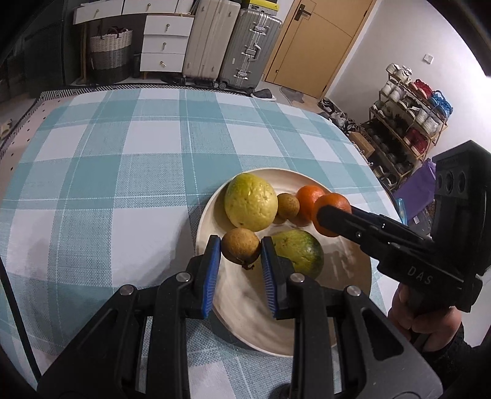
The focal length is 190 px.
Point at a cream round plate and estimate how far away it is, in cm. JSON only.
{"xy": [245, 313], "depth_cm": 14.4}
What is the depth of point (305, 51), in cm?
182.5
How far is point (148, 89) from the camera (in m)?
0.317
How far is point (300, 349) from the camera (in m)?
0.042
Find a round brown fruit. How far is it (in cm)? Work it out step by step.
Position in the image: (240, 246)
Opposite edges: (222, 237), (258, 255)
Size in pixels = √((258 - 222)² + (255 - 237)²) = 40 px
Actual size ≈ 2.6 cm
Depth = focal length × actual size / size in pixels = 190 × 2.6 / 40 = 12.3 cm
